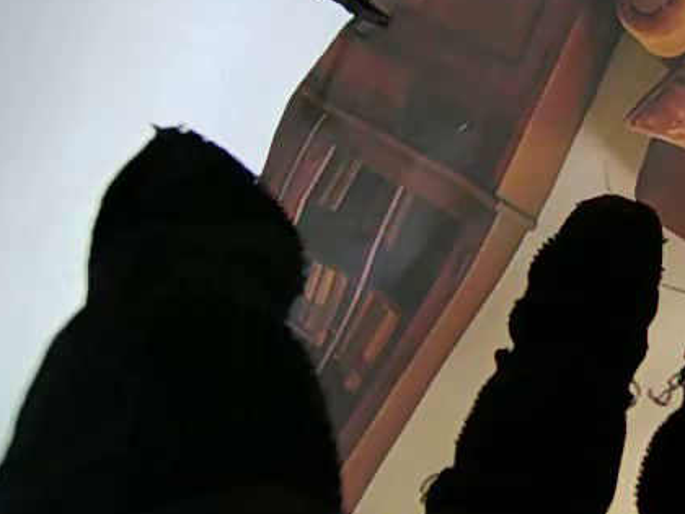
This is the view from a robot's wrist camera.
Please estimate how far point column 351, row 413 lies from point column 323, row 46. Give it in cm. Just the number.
44.4
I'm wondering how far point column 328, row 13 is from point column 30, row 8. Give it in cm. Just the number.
31.4
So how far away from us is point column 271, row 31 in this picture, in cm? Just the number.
111.0
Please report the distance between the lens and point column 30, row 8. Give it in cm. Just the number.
102.0
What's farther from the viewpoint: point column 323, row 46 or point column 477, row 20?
point column 323, row 46
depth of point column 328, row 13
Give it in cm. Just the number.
109.9
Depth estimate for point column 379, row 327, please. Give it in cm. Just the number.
97.1
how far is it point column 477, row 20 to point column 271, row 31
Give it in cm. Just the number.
28.3
